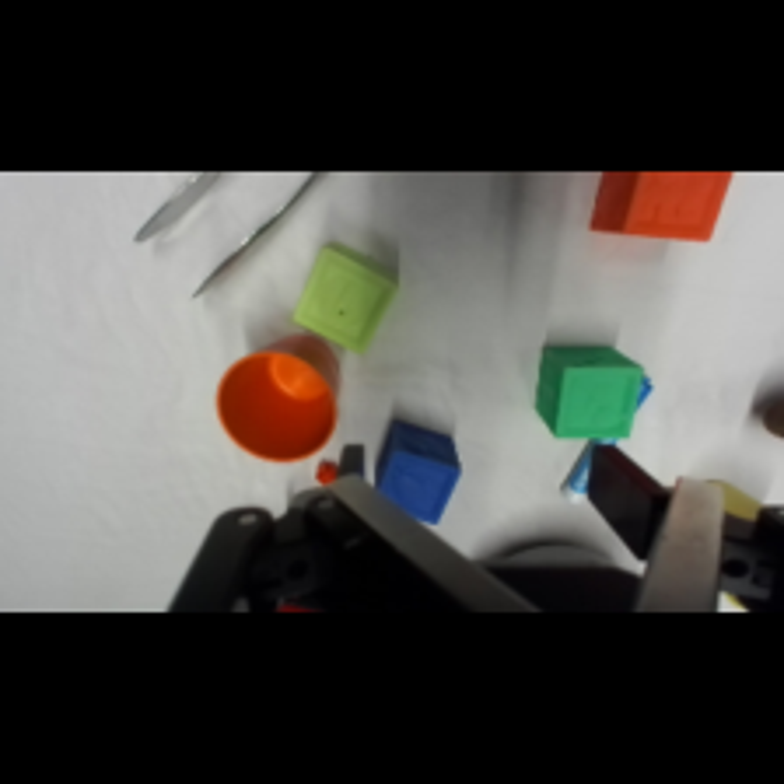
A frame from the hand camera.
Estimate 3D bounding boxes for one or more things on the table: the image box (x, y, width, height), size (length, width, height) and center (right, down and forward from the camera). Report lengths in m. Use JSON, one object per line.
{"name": "green cube", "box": [536, 346, 108, 92], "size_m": [0.062, 0.058, 0.050], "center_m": [0.142, -0.004, 0.322]}
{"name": "orange cup", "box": [217, 336, 123, 126], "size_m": [0.079, 0.075, 0.079], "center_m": [-0.073, 0.000, 0.311]}

